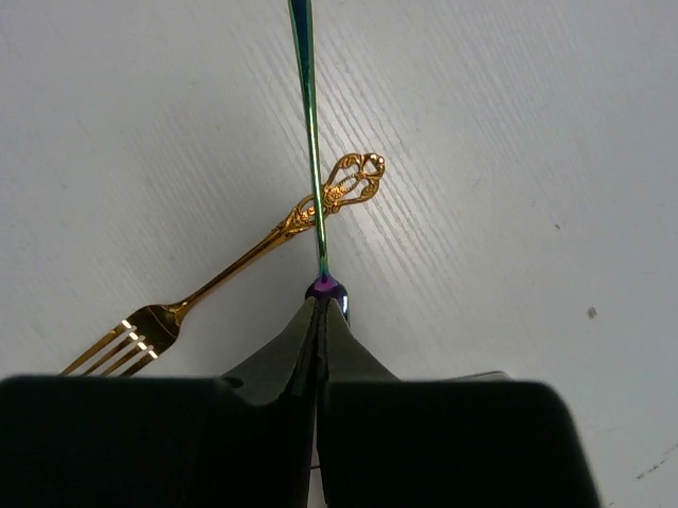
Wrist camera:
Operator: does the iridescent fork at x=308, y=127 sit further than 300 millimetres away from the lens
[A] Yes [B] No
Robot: B
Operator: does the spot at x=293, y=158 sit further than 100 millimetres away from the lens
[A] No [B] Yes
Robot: B
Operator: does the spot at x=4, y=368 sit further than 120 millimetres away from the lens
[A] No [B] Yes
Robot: B
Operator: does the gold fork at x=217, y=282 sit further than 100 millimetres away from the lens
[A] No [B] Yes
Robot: B
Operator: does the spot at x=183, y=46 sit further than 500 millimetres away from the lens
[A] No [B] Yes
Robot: A
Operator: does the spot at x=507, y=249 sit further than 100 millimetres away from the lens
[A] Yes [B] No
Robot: A
